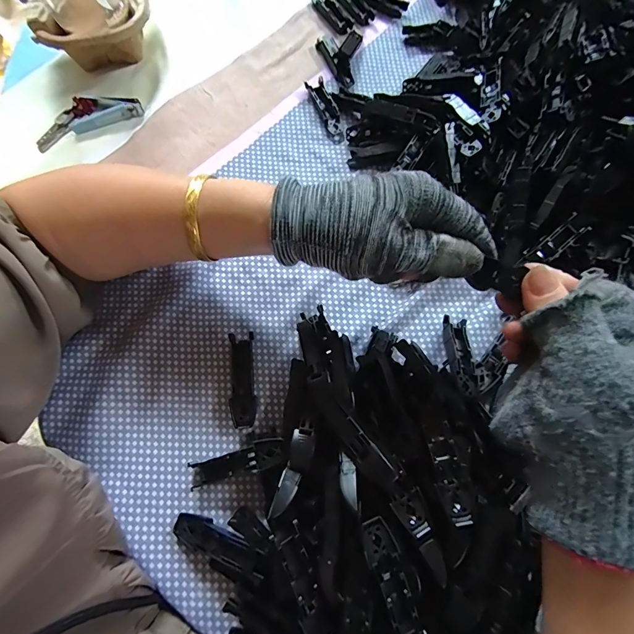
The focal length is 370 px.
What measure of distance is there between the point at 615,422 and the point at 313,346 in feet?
0.555

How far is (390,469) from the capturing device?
0.213 metres

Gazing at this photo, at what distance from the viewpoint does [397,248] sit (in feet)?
0.610

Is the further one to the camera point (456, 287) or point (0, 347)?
point (456, 287)

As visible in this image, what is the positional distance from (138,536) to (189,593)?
0.162 ft

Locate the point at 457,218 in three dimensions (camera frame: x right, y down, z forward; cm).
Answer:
(7.5, -5.3, 19.5)

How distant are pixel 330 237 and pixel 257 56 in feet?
0.996

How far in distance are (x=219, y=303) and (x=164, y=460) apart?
12.2 centimetres

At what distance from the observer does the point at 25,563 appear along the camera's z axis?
16.1cm

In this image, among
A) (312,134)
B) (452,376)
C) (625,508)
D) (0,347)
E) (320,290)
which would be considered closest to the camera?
(625,508)

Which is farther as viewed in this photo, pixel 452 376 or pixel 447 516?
pixel 452 376

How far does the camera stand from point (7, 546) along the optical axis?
0.514ft

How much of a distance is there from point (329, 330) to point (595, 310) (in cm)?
15.3

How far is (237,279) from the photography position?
0.302 meters

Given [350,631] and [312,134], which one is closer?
[350,631]

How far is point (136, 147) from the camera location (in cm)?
33.8

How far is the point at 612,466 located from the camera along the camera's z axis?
15.1 centimetres

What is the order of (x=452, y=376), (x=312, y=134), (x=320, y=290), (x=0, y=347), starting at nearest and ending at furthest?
(x=0, y=347)
(x=452, y=376)
(x=320, y=290)
(x=312, y=134)

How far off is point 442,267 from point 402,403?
0.271ft

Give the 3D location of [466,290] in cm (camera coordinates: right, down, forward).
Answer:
(12.4, -2.2, 30.2)

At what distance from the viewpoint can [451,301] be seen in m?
0.299

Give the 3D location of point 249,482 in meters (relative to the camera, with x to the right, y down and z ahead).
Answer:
(-0.047, 0.115, 0.256)

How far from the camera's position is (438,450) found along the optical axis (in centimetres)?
21.5
